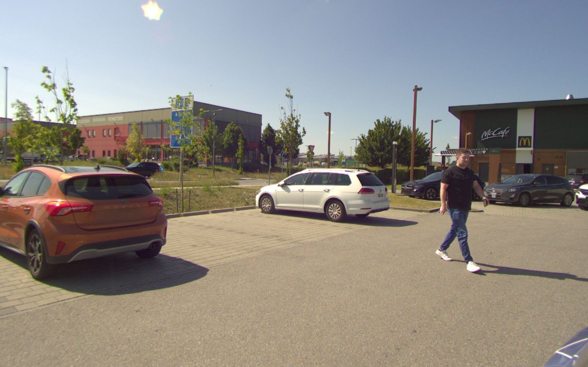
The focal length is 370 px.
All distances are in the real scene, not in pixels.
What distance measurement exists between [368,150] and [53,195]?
34901 mm

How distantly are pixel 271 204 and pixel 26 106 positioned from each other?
35356 mm

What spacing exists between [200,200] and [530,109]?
42.6 meters

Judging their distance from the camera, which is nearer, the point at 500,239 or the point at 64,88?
the point at 500,239

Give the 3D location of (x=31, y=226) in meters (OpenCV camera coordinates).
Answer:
(-3.66, 0.58, 4.96)

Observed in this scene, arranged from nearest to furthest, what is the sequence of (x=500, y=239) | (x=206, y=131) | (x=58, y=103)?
1. (x=500, y=239)
2. (x=58, y=103)
3. (x=206, y=131)

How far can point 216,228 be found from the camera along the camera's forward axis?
29.8ft

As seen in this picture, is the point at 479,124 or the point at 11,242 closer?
the point at 11,242

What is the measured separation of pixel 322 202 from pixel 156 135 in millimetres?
71112

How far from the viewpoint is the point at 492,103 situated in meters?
45.8

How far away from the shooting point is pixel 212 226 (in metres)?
9.43

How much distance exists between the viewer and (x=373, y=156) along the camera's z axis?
37.6 metres

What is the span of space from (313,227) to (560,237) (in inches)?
216

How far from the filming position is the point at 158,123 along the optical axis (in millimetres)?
74413

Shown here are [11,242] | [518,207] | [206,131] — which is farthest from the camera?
[206,131]

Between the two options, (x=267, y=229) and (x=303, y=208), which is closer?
(x=267, y=229)

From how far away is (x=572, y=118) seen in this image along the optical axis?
43.5 meters

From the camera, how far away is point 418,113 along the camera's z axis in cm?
2135

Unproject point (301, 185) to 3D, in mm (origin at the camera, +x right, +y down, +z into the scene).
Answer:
(223, 70, 11469)

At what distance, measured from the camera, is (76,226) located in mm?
4607

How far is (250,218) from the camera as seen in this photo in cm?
1081

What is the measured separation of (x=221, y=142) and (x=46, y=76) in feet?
155

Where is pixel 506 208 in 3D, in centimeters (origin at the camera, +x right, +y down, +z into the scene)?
(833, 94, 1523)
